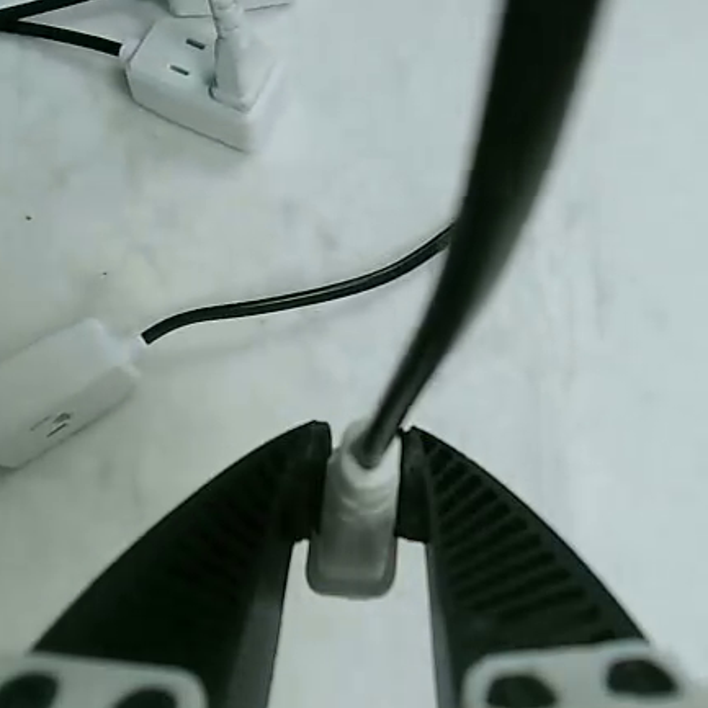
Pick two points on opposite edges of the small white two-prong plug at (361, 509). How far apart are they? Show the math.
Real size ≈ 1.3 cm
Edge pixels: (322, 505), (397, 513)
Apparent size = sqrt((397 - 322)^2 + (513 - 505)^2) = 75 px
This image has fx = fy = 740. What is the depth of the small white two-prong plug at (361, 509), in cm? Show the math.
Depth = focal length * real size / apparent size = 740 * 1.3 / 75 = 12.8 cm
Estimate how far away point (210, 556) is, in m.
0.098
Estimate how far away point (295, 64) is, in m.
0.268
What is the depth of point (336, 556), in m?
0.126
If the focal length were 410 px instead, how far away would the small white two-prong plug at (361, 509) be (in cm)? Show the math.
Depth = focal length * real size / apparent size = 410 * 1.3 / 75 = 7.1 cm
